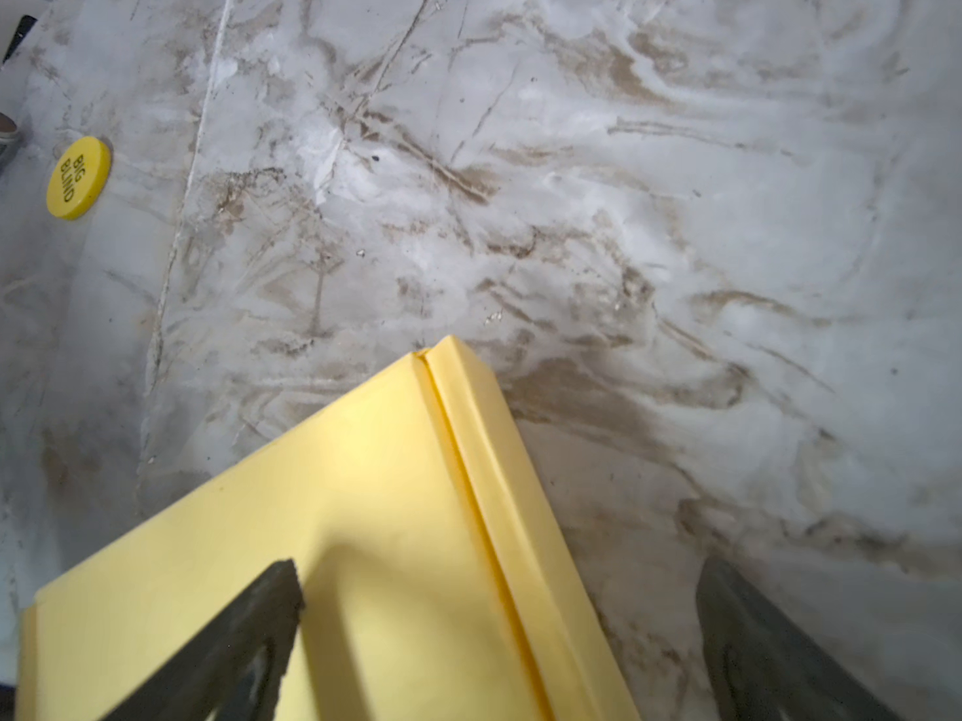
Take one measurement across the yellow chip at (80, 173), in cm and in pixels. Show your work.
Real size ≈ 4.8 cm
Edges: (59, 217), (97, 139)
Size in pixels = sqrt((97 - 59)^2 + (217 - 139)^2) = 87 px
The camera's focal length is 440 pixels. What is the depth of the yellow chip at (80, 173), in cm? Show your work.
Depth = focal length * real size / size in pixels = 440 * 4.8 / 87 = 24.3 cm
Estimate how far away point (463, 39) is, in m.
0.180
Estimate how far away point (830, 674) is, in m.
0.063
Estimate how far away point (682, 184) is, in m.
0.134
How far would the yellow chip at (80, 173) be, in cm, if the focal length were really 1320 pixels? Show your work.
Depth = focal length * real size / size in pixels = 1320 * 4.8 / 87 = 72.8 cm
